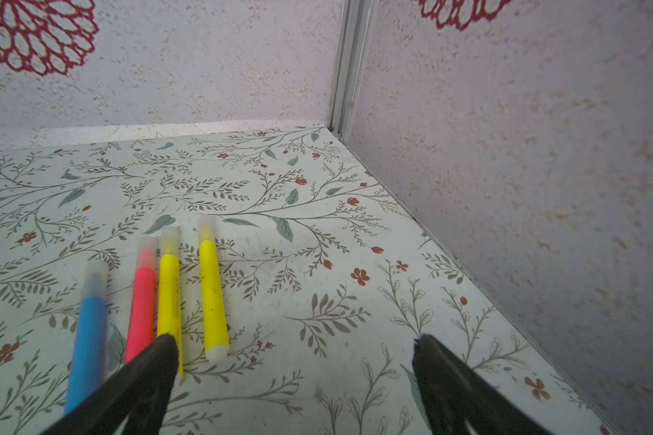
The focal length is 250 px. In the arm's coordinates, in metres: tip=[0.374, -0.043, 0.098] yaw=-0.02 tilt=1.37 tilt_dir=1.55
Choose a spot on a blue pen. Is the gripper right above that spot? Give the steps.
Blue pen: pixel (87, 338)
Spot straight below the gripper: (290, 419)
Gap right in the image ~ -0.136 m
Gap up in the image ~ 0.036 m
Image right, in the arm's axes = (cos(yaw), sin(yaw)) = (cos(-0.02), sin(-0.02)) = (1.000, -0.020)
Image up, in the arm's axes = (-sin(yaw), cos(yaw)) = (0.020, 1.000)
Move = gap right * image right + gap up * image up = -0.136 * (1.000, -0.020) + 0.036 * (0.020, 1.000) = (-0.135, 0.039) m
Goal = tip + move = (0.374, -0.043) + (-0.135, 0.039) = (0.239, -0.004) m
Length of the move = sqrt((-0.135)**2 + 0.039**2) = 0.141 m
Lined up (within 0.02 m)? 0.141 >= 0.02, so no
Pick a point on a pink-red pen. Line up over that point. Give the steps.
Pink-red pen: pixel (143, 306)
Spot straight below the gripper: (290, 419)
Gap right in the image ~ -0.109 m
Gap up in the image ~ 0.059 m
Image right, in the arm's axes = (cos(yaw), sin(yaw)) = (cos(-0.02), sin(-0.02)) = (1.000, -0.020)
Image up, in the arm's axes = (-sin(yaw), cos(yaw)) = (0.020, 1.000)
Move = gap right * image right + gap up * image up = -0.109 * (1.000, -0.020) + 0.059 * (0.020, 1.000) = (-0.108, 0.061) m
Goal = tip + move = (0.374, -0.043) + (-0.108, 0.061) = (0.266, 0.018) m
Length of the move = sqrt((-0.108)**2 + 0.061**2) = 0.124 m
Lined up to begin with (within 0.02 m)? 0.124 >= 0.02, so no
